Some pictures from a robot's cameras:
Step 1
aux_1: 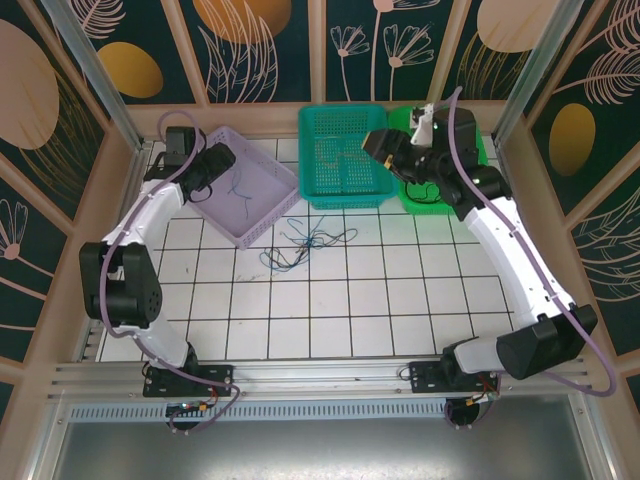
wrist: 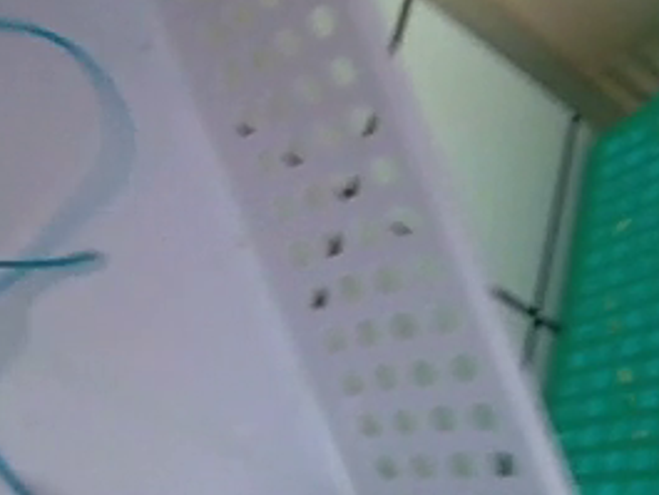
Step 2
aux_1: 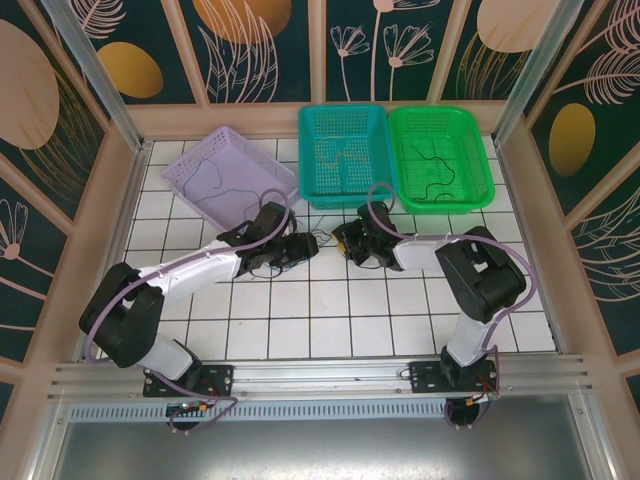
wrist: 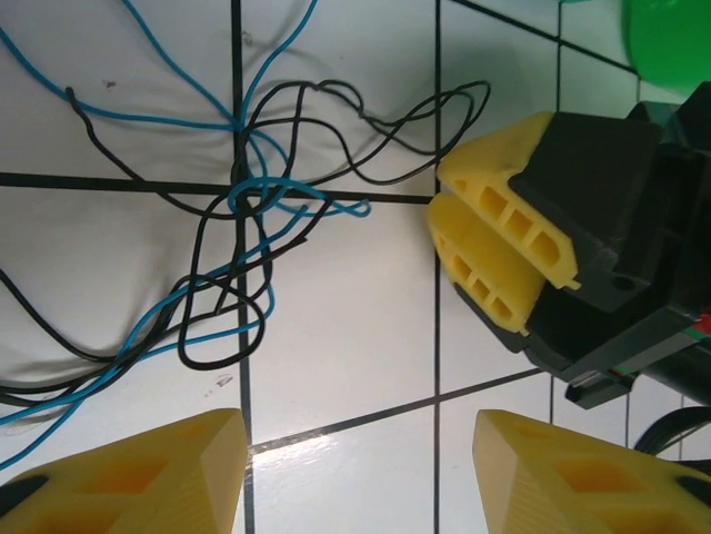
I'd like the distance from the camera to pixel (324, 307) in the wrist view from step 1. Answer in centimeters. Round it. 32 cm
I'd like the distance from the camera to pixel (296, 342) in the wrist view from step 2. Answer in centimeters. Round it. 18 cm
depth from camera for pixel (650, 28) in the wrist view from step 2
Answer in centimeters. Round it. 28 cm
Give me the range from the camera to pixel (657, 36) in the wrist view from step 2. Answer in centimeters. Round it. 28 cm
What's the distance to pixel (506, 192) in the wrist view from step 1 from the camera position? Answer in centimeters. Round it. 41 cm
